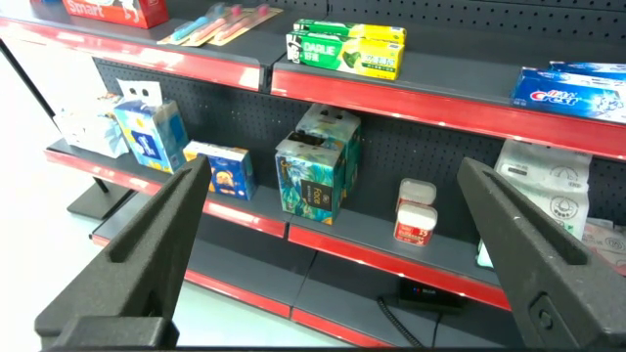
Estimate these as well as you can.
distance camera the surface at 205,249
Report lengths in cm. around 107.5 cm
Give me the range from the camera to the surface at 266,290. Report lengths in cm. around 97.3 cm
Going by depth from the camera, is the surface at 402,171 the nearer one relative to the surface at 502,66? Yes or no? no
